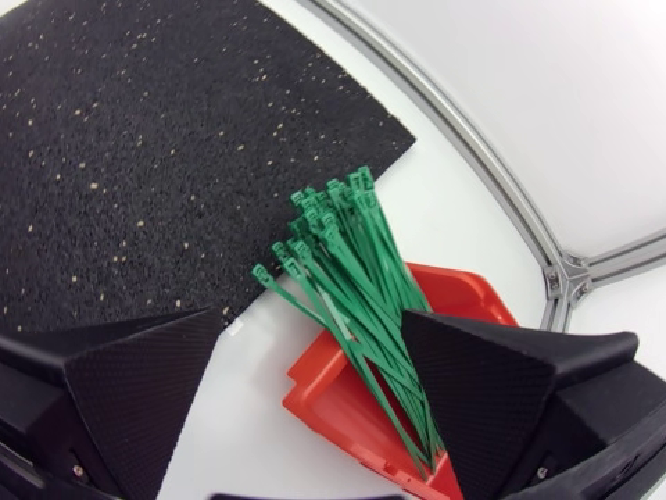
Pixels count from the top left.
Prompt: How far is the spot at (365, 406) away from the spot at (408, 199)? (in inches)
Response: 9.2 in

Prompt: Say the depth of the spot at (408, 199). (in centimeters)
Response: 36.4 cm

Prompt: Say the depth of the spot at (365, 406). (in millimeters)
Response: 268 mm

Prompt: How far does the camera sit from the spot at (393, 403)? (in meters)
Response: 0.264 m

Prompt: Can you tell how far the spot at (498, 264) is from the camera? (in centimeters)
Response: 41.1 cm

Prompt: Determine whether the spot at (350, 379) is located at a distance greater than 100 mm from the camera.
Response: yep

